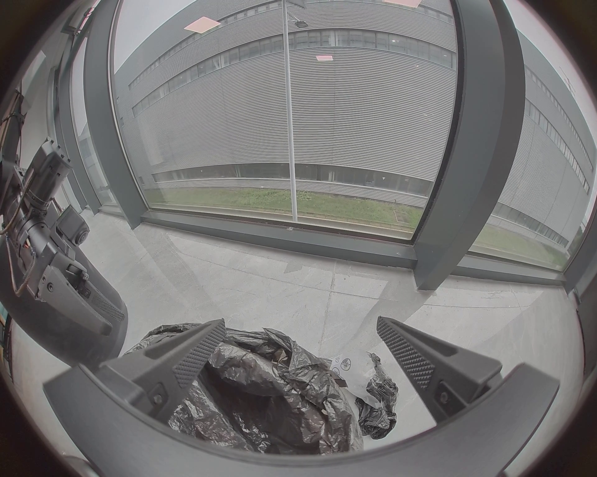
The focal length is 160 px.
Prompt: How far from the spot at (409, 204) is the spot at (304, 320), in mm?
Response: 426 mm

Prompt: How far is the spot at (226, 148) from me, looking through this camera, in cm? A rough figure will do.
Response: 45 cm

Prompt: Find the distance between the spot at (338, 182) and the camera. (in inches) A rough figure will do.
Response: 17 in

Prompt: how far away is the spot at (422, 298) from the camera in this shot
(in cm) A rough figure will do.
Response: 34 cm

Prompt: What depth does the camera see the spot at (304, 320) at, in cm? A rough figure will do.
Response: 35 cm

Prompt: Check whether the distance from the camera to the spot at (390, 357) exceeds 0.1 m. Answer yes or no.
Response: yes

